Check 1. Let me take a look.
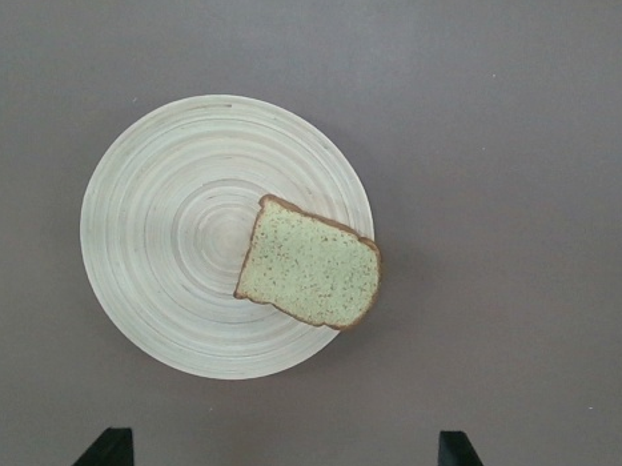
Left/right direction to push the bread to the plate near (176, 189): left.
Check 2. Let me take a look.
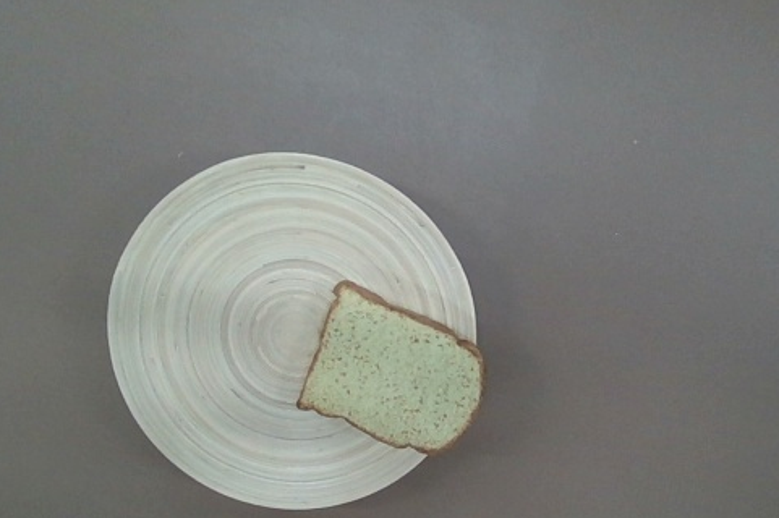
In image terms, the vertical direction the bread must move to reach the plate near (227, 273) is up.
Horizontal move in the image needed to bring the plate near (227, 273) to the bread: right.
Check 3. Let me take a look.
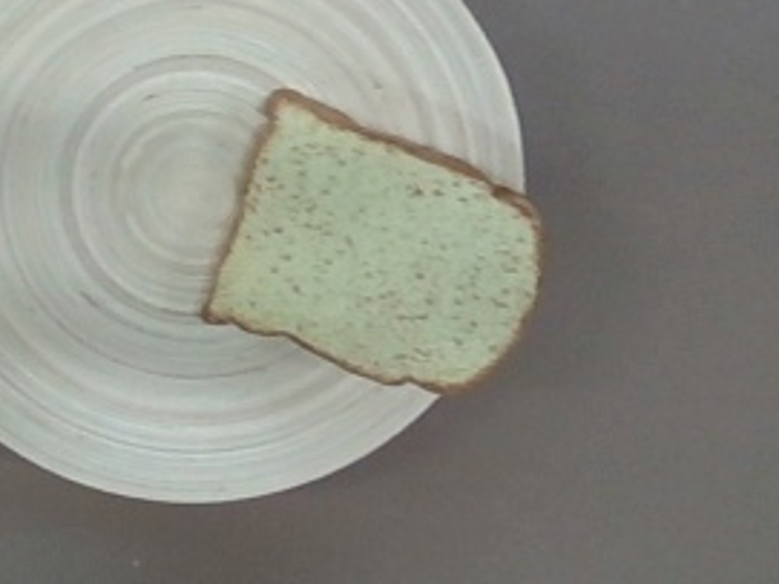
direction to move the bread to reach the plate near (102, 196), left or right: left
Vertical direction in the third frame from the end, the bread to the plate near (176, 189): up.
